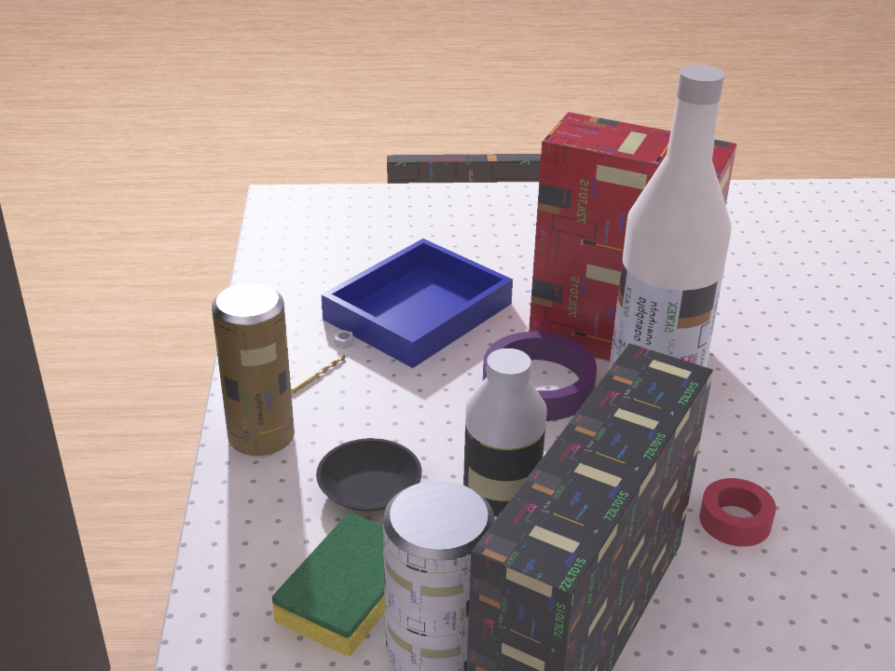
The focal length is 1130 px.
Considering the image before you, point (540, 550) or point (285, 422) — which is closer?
point (540, 550)

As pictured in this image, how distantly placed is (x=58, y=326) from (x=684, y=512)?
1999 millimetres

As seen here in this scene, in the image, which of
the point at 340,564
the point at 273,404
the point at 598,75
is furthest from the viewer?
the point at 598,75

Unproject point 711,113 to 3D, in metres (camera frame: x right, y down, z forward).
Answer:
(0.181, -0.152, 0.769)

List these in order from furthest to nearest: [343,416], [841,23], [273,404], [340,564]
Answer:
[841,23] → [343,416] → [273,404] → [340,564]

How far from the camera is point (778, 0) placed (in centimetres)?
441.8

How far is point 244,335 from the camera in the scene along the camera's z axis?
2.677 ft

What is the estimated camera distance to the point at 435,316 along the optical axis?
1.05 metres

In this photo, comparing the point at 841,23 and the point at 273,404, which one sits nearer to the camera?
the point at 273,404

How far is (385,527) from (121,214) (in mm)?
2436

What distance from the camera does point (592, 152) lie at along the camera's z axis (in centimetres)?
89.8

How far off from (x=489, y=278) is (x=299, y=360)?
0.662 ft

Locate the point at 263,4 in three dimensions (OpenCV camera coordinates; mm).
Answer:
(-701, -1262, 4286)

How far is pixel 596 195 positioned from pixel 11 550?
81.3cm

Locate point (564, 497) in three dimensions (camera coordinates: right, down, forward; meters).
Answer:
(0.065, 0.090, 0.624)

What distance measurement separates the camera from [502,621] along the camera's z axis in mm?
606

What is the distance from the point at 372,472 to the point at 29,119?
2894 mm

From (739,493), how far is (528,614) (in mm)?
308

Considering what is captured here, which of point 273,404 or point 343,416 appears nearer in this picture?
point 273,404

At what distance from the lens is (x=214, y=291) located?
8.614 feet

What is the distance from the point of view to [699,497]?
859mm

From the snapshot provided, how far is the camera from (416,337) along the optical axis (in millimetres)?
978

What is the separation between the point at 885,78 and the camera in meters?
3.77
